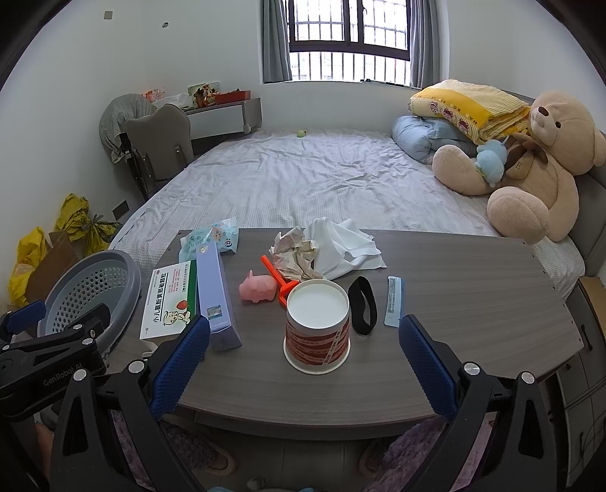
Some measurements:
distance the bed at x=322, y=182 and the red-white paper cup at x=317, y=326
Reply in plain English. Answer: The red-white paper cup at x=317, y=326 lies at a distance from the bed at x=322, y=182 of about 68.8 cm.
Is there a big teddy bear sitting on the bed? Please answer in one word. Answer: Yes
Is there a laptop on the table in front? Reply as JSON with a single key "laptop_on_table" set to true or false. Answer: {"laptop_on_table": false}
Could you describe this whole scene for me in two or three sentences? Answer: This is a bedroom seen from behind a grey wooden table, with two blue-padded grippers reaching in from the bottom. The table holds some boxes, a small pink toy, a red and white cup-shaped container, crumpled tissue or cloth and a black band. Behind it is a bed with pale sheets, a large teddy bear and folded bedding, below a barred window with grey curtains.
